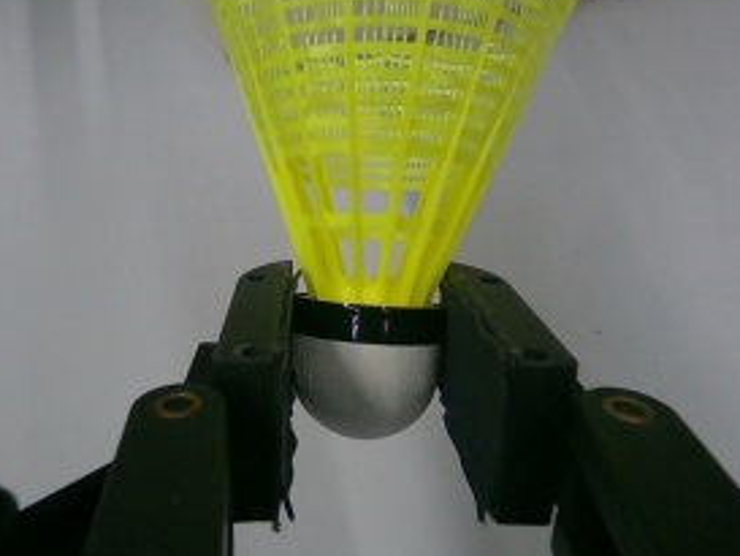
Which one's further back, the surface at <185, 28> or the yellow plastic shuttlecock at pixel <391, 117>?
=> surface at <185, 28>
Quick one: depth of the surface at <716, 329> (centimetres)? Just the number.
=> 19.5
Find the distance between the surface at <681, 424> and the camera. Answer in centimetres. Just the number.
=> 6.9
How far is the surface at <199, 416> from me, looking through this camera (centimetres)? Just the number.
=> 6.4
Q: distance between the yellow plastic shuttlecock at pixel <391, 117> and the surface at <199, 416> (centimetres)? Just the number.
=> 4.7
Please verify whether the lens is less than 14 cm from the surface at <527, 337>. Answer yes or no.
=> yes
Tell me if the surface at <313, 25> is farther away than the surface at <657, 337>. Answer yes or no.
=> no
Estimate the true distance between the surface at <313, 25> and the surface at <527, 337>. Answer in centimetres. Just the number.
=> 5.0
